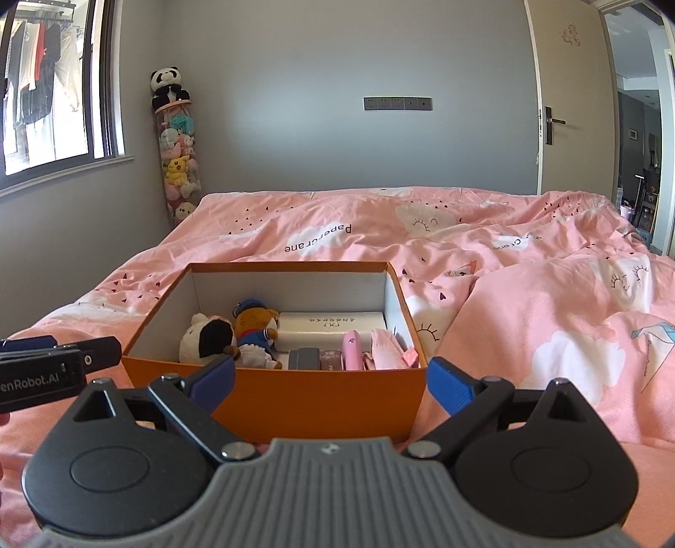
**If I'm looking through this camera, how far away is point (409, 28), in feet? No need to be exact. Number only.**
5

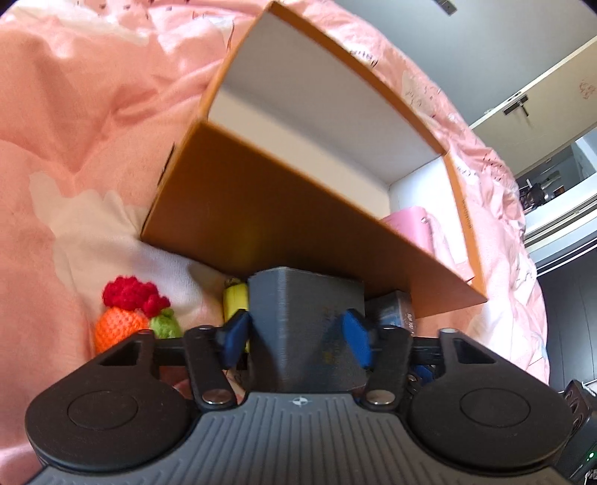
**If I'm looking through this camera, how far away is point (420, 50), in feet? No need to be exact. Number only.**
4

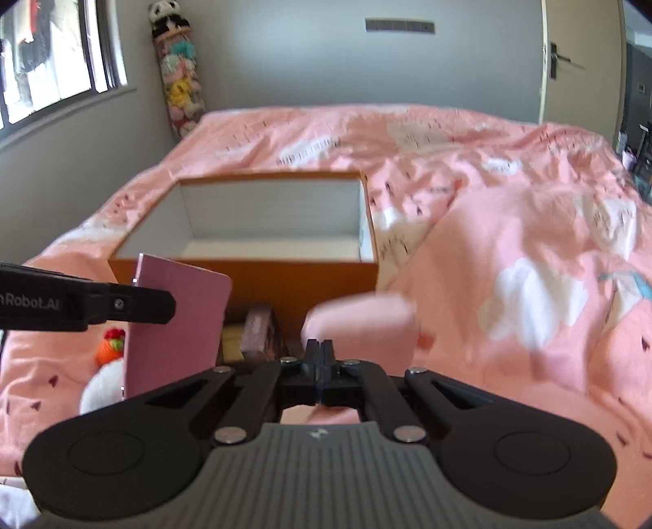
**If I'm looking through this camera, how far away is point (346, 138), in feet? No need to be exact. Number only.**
2

